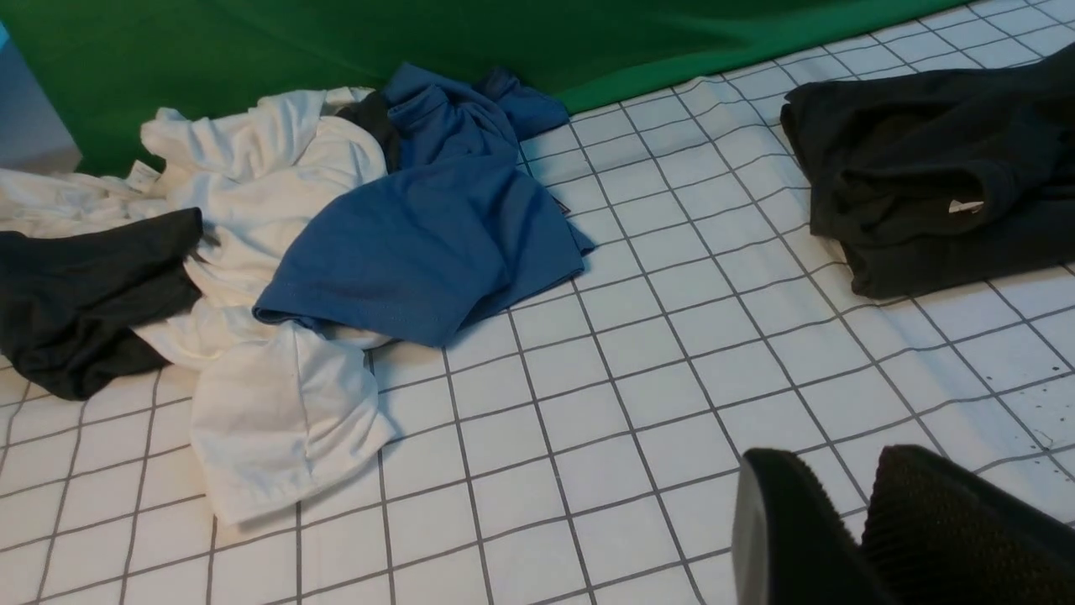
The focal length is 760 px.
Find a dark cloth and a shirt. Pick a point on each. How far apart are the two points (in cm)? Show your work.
Dark cloth: pixel (75, 295), depth ≈ 51.1 cm
Shirt: pixel (923, 168), depth ≈ 45.8 cm
Offset across the image ≈ 54.7 cm
Depth offset = 51.1 - 45.8 = 5.3 cm
Total distance = sqrt(offset across the image^2 + depth offset^2) = sqrt(54.7^2 + 5.3^2) = 55.0 cm
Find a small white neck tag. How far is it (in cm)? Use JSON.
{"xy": [964, 207], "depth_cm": 45.1}
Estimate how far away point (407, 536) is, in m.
0.41
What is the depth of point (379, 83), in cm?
63.7
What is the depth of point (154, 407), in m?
0.50
